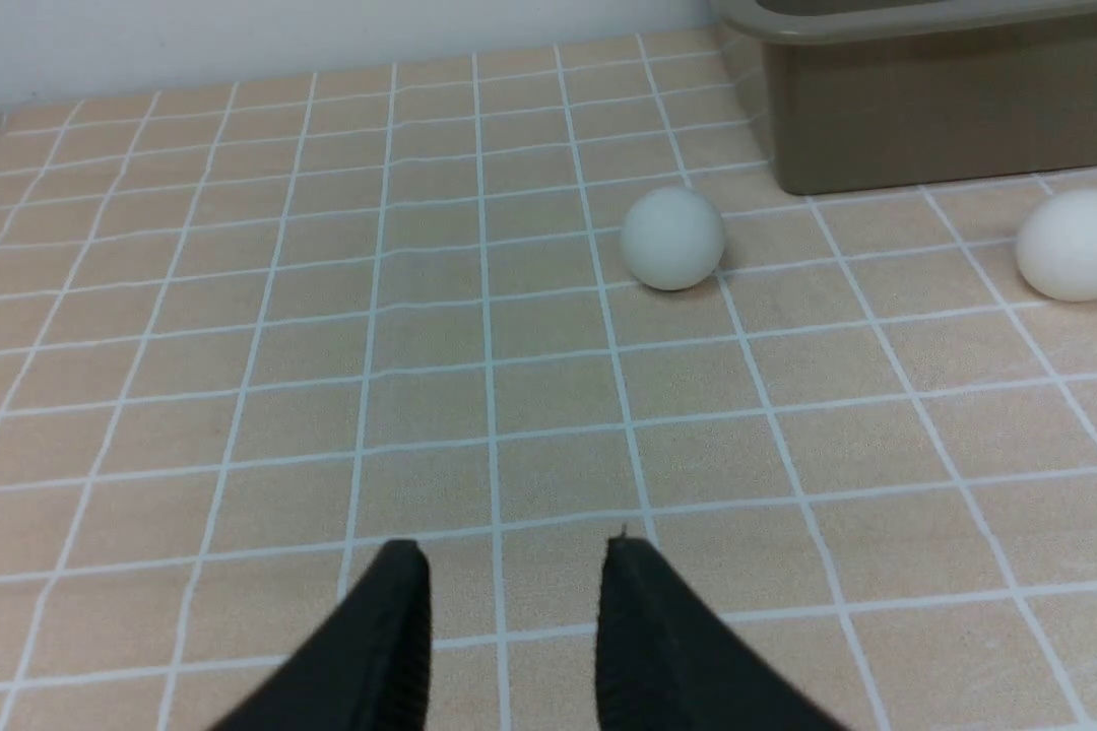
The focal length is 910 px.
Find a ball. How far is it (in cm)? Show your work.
Location: (674, 235)
Edges: (620, 239), (724, 239)
Size in the image = 724 - 620 = 104 px
Physical size ≈ 4.0 cm
Distance from the camera = focal length · physical size / size in the image = 910 · 4.0 / 104 = 35.0 cm
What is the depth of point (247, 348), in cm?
37.4
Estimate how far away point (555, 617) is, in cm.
27.0
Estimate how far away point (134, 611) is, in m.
0.287
